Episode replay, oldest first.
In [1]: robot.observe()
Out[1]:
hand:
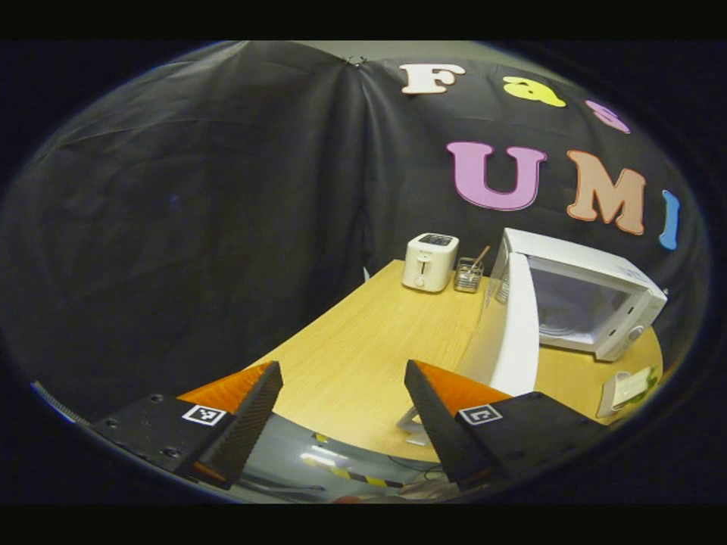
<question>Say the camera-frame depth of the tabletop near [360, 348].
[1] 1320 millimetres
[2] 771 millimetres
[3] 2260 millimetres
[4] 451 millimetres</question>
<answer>[4]</answer>
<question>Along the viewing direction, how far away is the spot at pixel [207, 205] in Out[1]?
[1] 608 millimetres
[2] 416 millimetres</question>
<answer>[2]</answer>
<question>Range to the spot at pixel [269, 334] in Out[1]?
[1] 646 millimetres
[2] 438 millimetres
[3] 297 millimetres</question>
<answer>[1]</answer>
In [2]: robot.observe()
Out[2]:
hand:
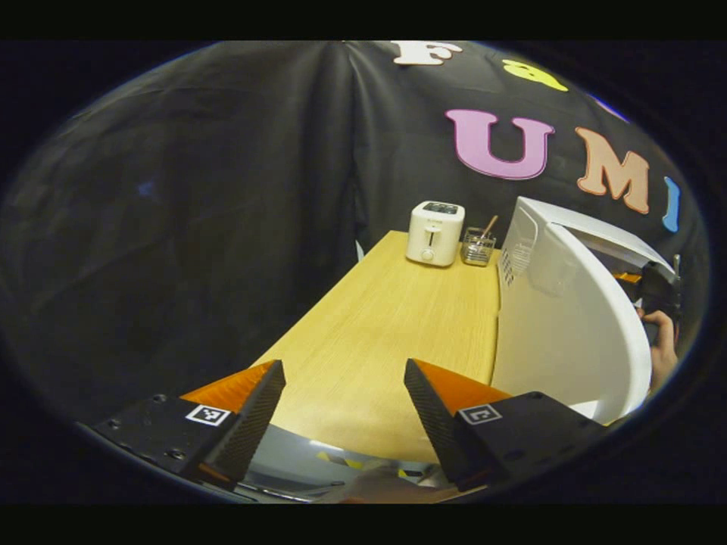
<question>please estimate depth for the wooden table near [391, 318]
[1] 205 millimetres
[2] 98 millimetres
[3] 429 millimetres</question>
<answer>[3]</answer>
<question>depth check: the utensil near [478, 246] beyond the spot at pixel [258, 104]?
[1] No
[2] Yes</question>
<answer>[2]</answer>
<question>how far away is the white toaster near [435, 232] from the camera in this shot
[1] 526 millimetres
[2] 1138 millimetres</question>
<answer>[1]</answer>
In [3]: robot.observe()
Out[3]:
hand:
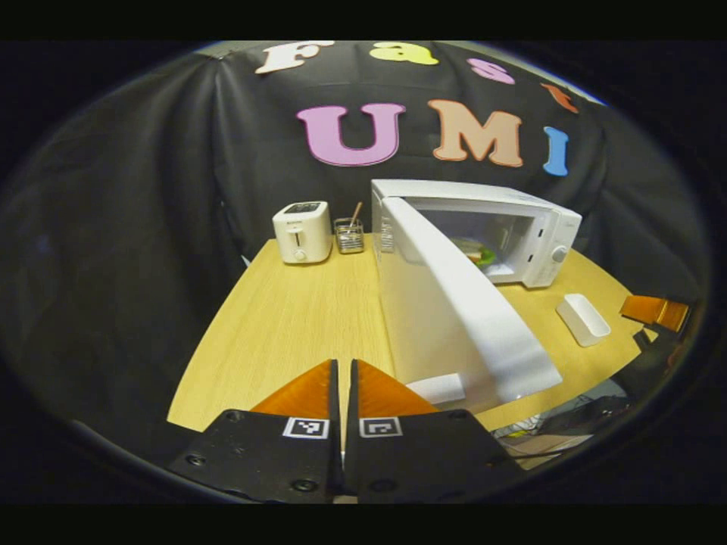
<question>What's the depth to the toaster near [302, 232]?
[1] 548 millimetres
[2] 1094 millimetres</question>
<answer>[1]</answer>
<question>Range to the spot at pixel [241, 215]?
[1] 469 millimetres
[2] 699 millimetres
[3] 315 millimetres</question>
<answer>[2]</answer>
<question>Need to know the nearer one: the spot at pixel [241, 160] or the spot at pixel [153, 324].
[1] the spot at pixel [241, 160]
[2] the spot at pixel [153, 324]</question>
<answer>[2]</answer>
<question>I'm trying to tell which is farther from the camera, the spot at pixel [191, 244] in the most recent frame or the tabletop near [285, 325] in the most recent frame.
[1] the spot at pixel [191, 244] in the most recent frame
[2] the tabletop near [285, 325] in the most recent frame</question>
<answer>[1]</answer>
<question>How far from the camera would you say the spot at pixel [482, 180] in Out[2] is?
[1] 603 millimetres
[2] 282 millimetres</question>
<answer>[1]</answer>
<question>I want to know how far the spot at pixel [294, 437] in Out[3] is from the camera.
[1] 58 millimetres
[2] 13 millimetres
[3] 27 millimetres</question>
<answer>[1]</answer>
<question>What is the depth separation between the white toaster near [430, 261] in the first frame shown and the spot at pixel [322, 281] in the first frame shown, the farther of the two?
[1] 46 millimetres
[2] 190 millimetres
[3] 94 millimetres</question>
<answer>[2]</answer>
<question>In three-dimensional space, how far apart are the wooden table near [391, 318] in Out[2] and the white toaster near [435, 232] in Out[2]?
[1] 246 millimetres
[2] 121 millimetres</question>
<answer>[1]</answer>
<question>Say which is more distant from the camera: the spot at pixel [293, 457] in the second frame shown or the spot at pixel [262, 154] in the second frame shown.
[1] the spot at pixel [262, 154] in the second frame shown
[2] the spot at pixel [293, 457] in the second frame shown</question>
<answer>[1]</answer>
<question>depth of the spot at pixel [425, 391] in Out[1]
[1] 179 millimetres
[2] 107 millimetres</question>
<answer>[2]</answer>
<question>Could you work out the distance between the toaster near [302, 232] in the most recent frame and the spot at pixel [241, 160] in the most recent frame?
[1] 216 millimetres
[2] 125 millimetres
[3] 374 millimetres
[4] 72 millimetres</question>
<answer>[3]</answer>
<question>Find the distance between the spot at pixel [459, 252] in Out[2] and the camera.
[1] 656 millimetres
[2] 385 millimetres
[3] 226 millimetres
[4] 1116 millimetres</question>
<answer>[1]</answer>
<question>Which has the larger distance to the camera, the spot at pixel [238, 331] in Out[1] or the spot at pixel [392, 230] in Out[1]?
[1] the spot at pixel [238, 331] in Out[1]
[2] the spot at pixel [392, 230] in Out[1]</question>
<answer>[2]</answer>
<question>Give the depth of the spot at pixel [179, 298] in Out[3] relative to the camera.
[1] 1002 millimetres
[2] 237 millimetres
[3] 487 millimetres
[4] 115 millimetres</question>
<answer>[3]</answer>
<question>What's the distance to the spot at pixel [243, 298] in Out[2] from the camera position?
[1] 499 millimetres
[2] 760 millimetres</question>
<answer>[1]</answer>
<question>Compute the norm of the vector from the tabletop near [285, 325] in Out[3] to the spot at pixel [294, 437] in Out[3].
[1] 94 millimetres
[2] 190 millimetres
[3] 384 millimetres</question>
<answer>[3]</answer>
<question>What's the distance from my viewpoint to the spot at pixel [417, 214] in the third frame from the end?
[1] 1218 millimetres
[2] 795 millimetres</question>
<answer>[2]</answer>
